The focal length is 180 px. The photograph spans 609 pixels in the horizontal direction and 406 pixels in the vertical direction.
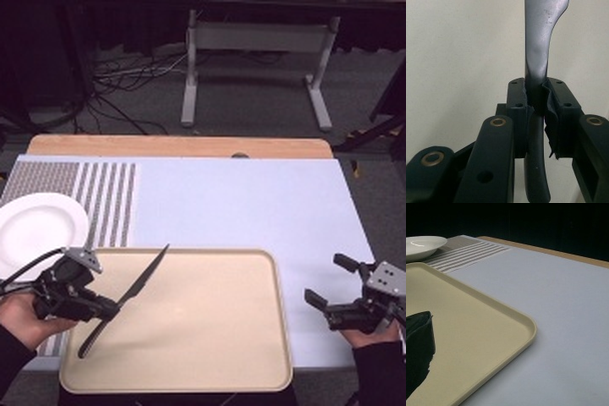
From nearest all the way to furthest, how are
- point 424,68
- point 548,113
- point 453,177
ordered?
1. point 453,177
2. point 548,113
3. point 424,68

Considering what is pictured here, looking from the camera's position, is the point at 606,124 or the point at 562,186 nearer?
the point at 606,124

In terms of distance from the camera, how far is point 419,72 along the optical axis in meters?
0.165

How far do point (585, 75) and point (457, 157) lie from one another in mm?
177

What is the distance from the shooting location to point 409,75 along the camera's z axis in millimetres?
163

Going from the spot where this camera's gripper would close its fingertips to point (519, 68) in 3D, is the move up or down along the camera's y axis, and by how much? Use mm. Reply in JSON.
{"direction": "up", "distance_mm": 36}

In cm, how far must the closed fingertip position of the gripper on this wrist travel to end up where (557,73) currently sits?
9.5

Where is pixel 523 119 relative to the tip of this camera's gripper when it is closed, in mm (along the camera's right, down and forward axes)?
(-12, 6, -29)

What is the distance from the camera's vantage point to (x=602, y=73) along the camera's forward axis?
8.09 inches

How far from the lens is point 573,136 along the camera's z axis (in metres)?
0.081

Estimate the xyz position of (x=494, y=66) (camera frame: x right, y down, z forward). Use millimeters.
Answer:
(-12, -34, 180)

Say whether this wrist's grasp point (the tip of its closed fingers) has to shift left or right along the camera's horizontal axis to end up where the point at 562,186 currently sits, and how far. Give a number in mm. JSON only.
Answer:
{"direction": "right", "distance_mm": 35}

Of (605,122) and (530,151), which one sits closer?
(605,122)

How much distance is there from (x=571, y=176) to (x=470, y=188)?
159 millimetres

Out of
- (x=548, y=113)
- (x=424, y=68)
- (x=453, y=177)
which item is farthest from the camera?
(x=424, y=68)

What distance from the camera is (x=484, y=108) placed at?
0.172 m

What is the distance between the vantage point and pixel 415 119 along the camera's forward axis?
159mm

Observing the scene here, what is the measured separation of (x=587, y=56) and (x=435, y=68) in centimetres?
16.2

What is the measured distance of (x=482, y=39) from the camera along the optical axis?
0.594ft

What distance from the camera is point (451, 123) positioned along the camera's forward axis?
0.164 metres

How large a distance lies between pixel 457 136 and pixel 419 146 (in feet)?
0.099

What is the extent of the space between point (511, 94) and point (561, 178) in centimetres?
12.5

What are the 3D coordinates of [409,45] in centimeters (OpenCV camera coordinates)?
(-8.4, -4.9, 16.6)

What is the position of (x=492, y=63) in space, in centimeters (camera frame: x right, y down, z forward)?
(-1.4, -3.6, 18.0)

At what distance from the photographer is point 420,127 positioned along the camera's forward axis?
15.8 centimetres

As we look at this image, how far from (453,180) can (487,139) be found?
1.7 centimetres

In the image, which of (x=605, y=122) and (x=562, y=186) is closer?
(x=605, y=122)
